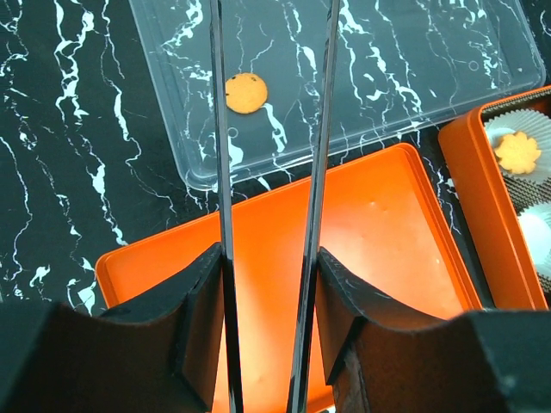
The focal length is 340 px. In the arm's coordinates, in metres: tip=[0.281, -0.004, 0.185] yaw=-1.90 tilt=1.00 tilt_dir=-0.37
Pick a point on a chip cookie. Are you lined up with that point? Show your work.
Chip cookie: pixel (517, 152)
Going straight down, the gripper lands at: (264, 253)
Gap right in the image ~ 0.245 m
Gap up in the image ~ 0.100 m
Image right, in the arm's axes = (cos(yaw), sin(yaw)) = (cos(-1.90), sin(-1.90)) = (-0.323, -0.946)
Image up, in the arm's axes = (-sin(yaw), cos(yaw)) = (0.946, -0.323)
Move = gap right * image right + gap up * image up = 0.245 * (-0.323, -0.946) + 0.100 * (0.946, -0.323) = (0.015, -0.264) m
New position = tip + move = (0.281, -0.004) + (0.015, -0.264) = (0.296, -0.268) m
Distance to move = sqrt(0.015**2 + (-0.264)**2) = 0.264 m
Lined up (within 0.02 m)? 0.264 >= 0.02, so no
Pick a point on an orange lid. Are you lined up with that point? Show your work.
Orange lid: pixel (385, 228)
Going straight down, the gripper lands at: (264, 253)
Gap right in the image ~ 0.117 m
Gap up in the image ~ 0.025 m
Image right, in the arm's axes = (cos(yaw), sin(yaw)) = (cos(-1.90), sin(-1.90)) = (-0.323, -0.946)
Image up, in the arm's axes = (-sin(yaw), cos(yaw)) = (0.946, -0.323)
Move = gap right * image right + gap up * image up = 0.117 * (-0.323, -0.946) + 0.025 * (0.946, -0.323) = (-0.014, -0.119) m
New position = tip + move = (0.281, -0.004) + (-0.014, -0.119) = (0.267, -0.123) m
Distance to move = sqrt((-0.014)**2 + (-0.119)**2) = 0.120 m
Lined up (within 0.02 m)? 0.120 >= 0.02, so no
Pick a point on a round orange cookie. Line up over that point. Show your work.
Round orange cookie: pixel (245, 88)
Going straight down, the gripper lands at: (264, 253)
Gap right in the image ~ -0.022 m
Gap up in the image ~ 0.160 m
Image right, in the arm's axes = (cos(yaw), sin(yaw)) = (cos(-1.90), sin(-1.90)) = (-0.323, -0.946)
Image up, in the arm's axes = (-sin(yaw), cos(yaw)) = (0.946, -0.323)
Move = gap right * image right + gap up * image up = -0.022 * (-0.323, -0.946) + 0.160 * (0.946, -0.323) = (0.158, -0.031) m
New position = tip + move = (0.281, -0.004) + (0.158, -0.031) = (0.439, -0.035) m
Distance to move = sqrt(0.158**2 + (-0.031)**2) = 0.161 m
Already lined up (within 0.02 m)? 0.161 >= 0.02, so no
